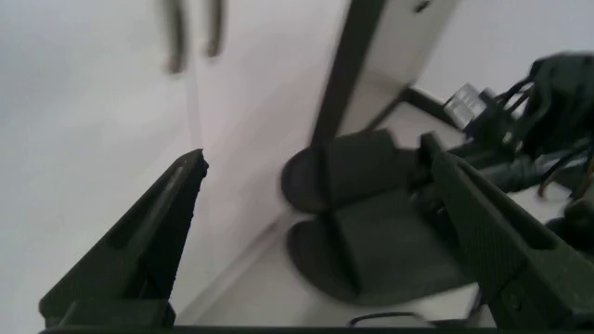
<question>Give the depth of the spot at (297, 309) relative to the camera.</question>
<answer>approximately 71.4cm</answer>
